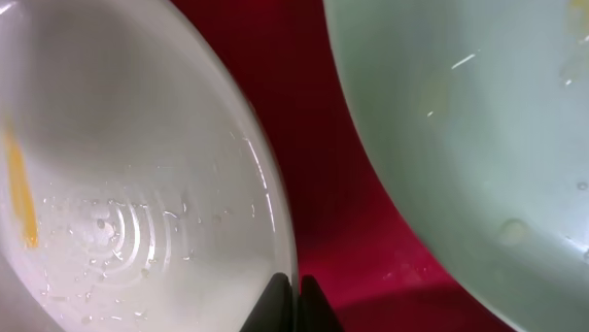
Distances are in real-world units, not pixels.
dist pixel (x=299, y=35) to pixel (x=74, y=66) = 8.2 cm
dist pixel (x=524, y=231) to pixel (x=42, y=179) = 17.2 cm
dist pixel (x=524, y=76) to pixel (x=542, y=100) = 0.7 cm
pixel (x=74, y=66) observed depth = 11.7 cm
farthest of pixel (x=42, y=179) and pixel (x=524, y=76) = pixel (x=42, y=179)
